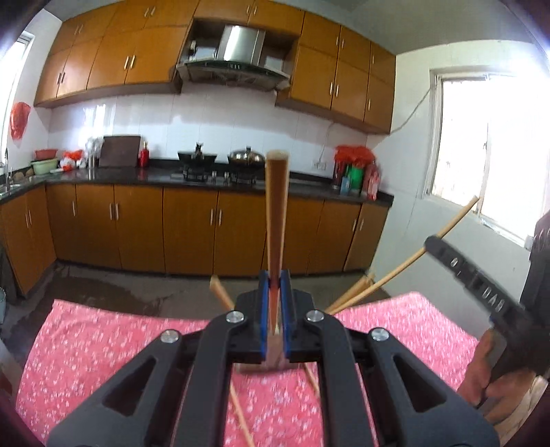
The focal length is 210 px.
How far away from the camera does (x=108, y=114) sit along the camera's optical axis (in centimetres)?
132.9

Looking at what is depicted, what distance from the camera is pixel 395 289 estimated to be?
5.529 feet

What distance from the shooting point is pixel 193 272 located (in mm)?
1522

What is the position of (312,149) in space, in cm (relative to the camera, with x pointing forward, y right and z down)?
(202.1, 39.1, -75.5)

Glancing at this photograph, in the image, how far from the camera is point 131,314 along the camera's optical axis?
3.414 ft

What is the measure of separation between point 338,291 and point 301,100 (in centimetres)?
163.0

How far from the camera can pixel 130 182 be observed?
1.157 meters

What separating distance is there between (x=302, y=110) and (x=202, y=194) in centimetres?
123.9

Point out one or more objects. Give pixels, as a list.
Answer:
- wooden chopstick (276, 213)
- window (488, 186)

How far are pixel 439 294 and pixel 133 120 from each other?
3015mm

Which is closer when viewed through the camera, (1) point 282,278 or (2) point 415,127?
(1) point 282,278

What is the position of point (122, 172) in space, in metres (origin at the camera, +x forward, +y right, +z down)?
(1.328, -1.200, -0.416)

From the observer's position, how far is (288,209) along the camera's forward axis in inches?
60.98

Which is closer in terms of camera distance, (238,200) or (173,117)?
(238,200)

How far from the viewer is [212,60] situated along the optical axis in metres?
1.098

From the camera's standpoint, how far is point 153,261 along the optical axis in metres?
1.391

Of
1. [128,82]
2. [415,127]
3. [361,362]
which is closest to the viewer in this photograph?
[361,362]

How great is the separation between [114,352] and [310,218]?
1509 mm
